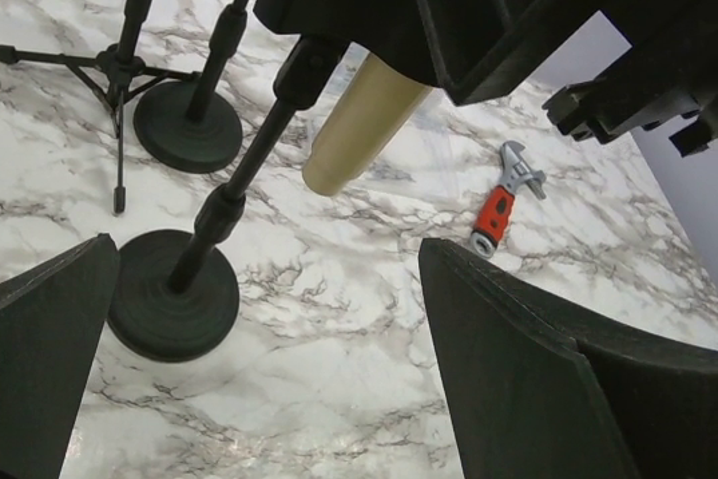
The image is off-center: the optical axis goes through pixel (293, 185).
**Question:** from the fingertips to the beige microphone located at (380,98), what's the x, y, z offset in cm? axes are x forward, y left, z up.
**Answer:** (7.7, -4.4, 5.6)

